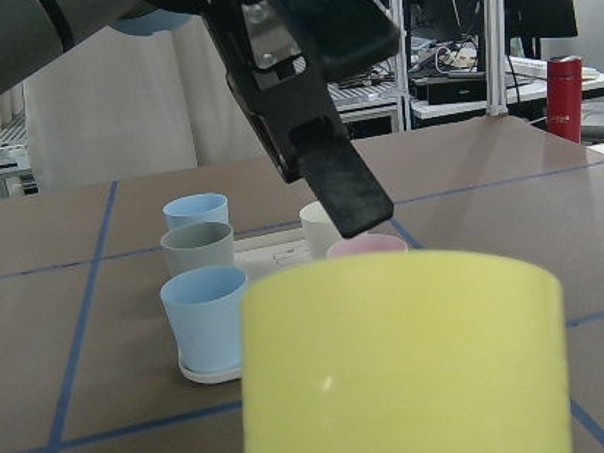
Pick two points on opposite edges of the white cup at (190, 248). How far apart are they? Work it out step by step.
Physical size ~ 7.1 cm
Opposite edges: (164, 253), (233, 240)
Size in the image = sqrt((233 - 164)**2 + (253 - 240)**2) = 70 px
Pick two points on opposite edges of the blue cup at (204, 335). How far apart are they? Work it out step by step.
Physical size ~ 9.5 cm
Opposite edges: (204, 268), (204, 373)
Size in the image = 373 - 268 = 105 px
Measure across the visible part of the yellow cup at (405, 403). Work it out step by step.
Physical size ~ 6.1 cm
Opposite edges: (243, 403), (568, 403)
Size in the image = 568 - 243 = 325 px
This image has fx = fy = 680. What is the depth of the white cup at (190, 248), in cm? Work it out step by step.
Distance from the camera = focal length * physical size / size in the image = 680 * 7.1 / 70 = 69.0 cm
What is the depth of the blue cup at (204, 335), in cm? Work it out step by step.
Distance from the camera = focal length * physical size / size in the image = 680 * 9.5 / 105 = 61.5 cm
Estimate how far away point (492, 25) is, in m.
1.342
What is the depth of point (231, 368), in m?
0.602
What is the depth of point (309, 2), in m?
0.239
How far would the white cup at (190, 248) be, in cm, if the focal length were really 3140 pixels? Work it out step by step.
Distance from the camera = focal length * physical size / size in the image = 3140 * 7.1 / 70 = 318.5 cm
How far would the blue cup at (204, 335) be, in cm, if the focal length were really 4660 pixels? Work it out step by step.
Distance from the camera = focal length * physical size / size in the image = 4660 * 9.5 / 105 = 421.6 cm
